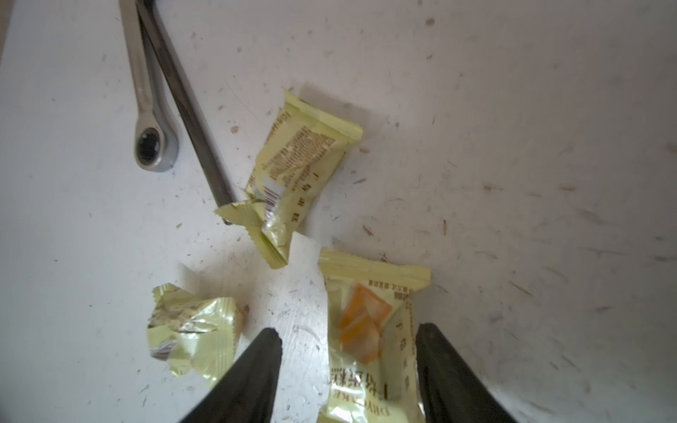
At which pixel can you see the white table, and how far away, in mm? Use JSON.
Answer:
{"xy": [513, 146], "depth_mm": 107}

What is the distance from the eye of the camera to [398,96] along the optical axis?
122 millimetres

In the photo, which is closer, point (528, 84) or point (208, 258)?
point (528, 84)

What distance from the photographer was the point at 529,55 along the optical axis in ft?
0.350

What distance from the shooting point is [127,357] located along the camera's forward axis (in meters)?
0.171

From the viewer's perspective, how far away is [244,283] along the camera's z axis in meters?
0.144

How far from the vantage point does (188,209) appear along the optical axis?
0.159m

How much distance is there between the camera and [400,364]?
0.095m

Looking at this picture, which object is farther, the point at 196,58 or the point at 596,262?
the point at 196,58

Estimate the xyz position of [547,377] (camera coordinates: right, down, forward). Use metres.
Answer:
(0.085, 0.066, 0.098)

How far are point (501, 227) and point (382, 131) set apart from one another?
7.0cm

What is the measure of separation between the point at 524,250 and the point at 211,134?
0.185 m

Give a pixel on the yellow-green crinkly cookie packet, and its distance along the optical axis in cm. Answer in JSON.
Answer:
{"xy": [370, 329], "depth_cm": 9.7}

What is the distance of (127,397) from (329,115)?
0.230m

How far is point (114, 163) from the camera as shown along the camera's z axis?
18.5 centimetres

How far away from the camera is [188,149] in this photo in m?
0.163

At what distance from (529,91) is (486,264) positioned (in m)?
0.075

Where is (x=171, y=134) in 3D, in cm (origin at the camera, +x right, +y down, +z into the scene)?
(-12.1, -4.8, 16.7)

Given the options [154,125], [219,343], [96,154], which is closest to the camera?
[219,343]
